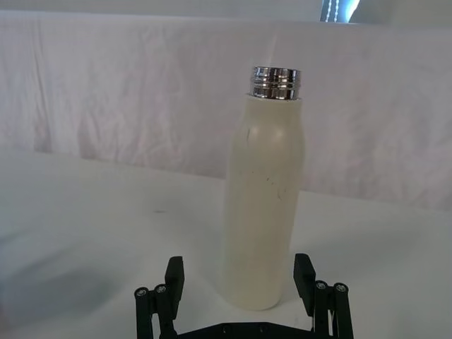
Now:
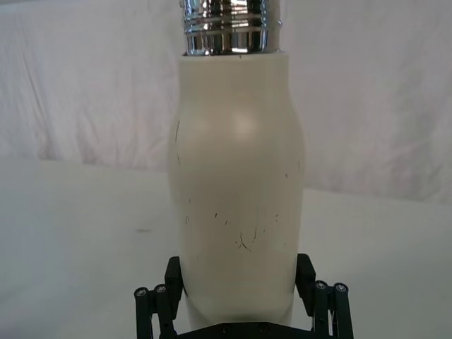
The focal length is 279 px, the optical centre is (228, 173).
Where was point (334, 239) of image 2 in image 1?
[305, 221]
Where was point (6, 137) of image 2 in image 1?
[1, 129]
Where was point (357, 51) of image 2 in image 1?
[324, 86]
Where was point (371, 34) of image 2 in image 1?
[335, 75]
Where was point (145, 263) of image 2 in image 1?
[167, 234]
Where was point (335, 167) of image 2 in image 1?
[304, 172]
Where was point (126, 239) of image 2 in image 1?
[146, 218]
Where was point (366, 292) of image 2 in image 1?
[327, 252]
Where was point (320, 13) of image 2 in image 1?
[299, 55]
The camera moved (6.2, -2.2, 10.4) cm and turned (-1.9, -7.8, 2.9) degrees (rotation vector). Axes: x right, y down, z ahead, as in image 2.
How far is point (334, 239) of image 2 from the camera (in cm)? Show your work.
Match in image 1: (305, 221)
Lens distortion: small
Corrected for the turn = (305, 221) rotated by (1.9, 7.8, -2.9) degrees = (349, 209)
Shift in y = 209 - 239 = -30 px
Pixels from centre = 209 - 173 = 36 px
Depth = (focal length * move down - pixels from centre * move ahead) / shift = (279 * (-2.2) - 36 * 10.4) / (-30) = (-613.8 - 374.4) / (-30) = -988.2 / (-30) = 32.9 cm
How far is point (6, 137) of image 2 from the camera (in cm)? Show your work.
Match in image 1: (1, 129)
Lens distortion: small
Corrected for the turn = (1, 129) rotated by (1.9, 7.8, -2.9) degrees = (55, 134)
Shift in x = 55 - 6 = 49 px
Pixels from centre = 55 - 228 = -173 px
Depth = (focal length * move right - pixels from centre * move ahead) / shift = (279 * 6.2 - (-173) * 10.4) / 49 = (1729.8 - (-1799.2)) / 49 = 3529 / 49 = 72.0 cm
